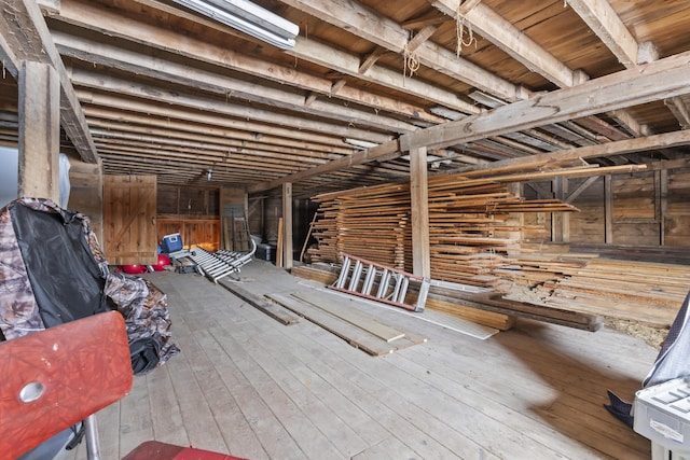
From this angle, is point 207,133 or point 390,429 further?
point 207,133

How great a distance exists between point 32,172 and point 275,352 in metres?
2.30

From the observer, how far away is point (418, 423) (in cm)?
175

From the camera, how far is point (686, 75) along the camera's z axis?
7.59 ft

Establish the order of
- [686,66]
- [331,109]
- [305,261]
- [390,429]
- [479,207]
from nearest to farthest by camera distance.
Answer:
[390,429] < [686,66] < [331,109] < [479,207] < [305,261]

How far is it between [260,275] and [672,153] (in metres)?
8.41

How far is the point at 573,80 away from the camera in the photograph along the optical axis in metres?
2.87

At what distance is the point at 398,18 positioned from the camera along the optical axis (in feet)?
7.05

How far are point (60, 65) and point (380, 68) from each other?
2.59 metres

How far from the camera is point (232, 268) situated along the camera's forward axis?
21.7ft

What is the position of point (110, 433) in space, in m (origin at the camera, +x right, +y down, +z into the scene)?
(-1.29, 1.12, 1.69)

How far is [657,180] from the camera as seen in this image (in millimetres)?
6340

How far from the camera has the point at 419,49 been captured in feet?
7.57

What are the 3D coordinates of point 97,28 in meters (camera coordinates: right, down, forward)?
(-1.61, -1.31, 2.00)

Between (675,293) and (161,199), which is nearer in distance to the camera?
(675,293)

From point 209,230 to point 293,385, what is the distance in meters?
9.49

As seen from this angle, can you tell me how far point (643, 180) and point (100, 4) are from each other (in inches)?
361

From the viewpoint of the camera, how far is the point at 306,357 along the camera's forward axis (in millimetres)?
2635

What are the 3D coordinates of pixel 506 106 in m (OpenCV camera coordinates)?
(1.74, -1.34, 3.33)

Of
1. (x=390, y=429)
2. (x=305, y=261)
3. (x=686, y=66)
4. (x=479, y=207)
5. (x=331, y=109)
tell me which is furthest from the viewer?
(x=305, y=261)

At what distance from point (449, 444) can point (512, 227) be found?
10.2 feet

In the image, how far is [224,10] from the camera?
179 centimetres
